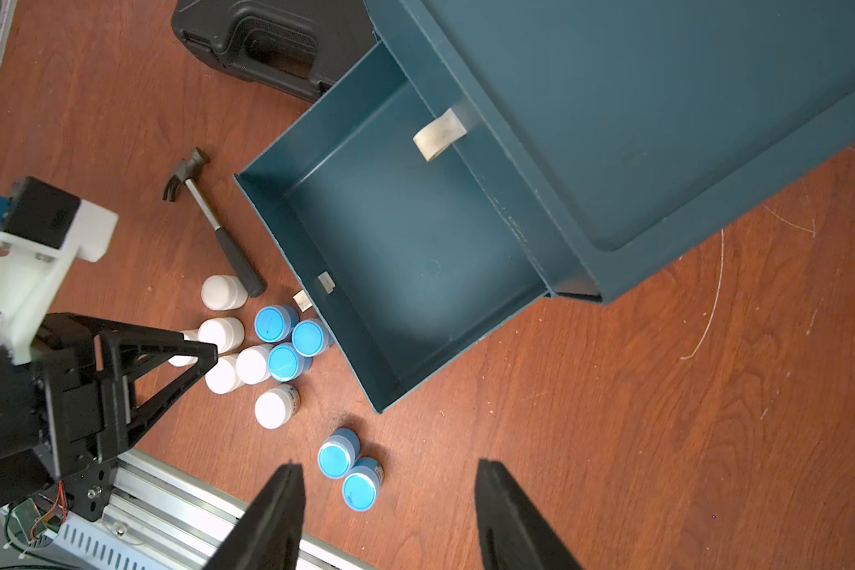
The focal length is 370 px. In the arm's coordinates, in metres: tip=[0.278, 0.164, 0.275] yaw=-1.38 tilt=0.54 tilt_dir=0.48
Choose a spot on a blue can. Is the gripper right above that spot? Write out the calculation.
Blue can: pixel (339, 452)
Where the gripper would land: (440, 358)
Offset right in the image ≈ -0.094 m
Offset up in the image ≈ -0.088 m
Image right, in the arm's axes = (cos(yaw), sin(yaw)) = (cos(-1.38), sin(-1.38)) = (0.190, -0.982)
Image up, in the arm's axes = (-sin(yaw), cos(yaw)) = (0.982, 0.190)
Move = offset right · image right + offset up · image up = -0.094 · (0.190, -0.982) + (-0.088) · (0.982, 0.190) = (-0.104, 0.076) m
Target = tip + move = (0.278, 0.164) + (-0.104, 0.076) = (0.174, 0.240) m
Distance to move = √((-0.104)² + 0.076²) = 0.129 m
Lined up (within 0.02 m)? 0.129 ≥ 0.02, so no
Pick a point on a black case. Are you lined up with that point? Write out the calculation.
Black case: pixel (270, 18)
Where the gripper would land: (440, 358)
Offset right in the image ≈ -0.152 m
Offset up in the image ≈ 0.282 m
Image right, in the arm's axes = (cos(yaw), sin(yaw)) = (cos(-1.38), sin(-1.38)) = (0.190, -0.982)
Image up, in the arm's axes = (-sin(yaw), cos(yaw)) = (0.982, 0.190)
Move = offset right · image right + offset up · image up = -0.152 · (0.190, -0.982) + 0.282 · (0.982, 0.190) = (0.248, 0.203) m
Target = tip + move = (0.278, 0.164) + (0.248, 0.203) = (0.526, 0.367) m
Distance to move = √(0.248² + 0.203²) = 0.320 m
Lined up (within 0.02 m)? 0.320 ≥ 0.02, so no
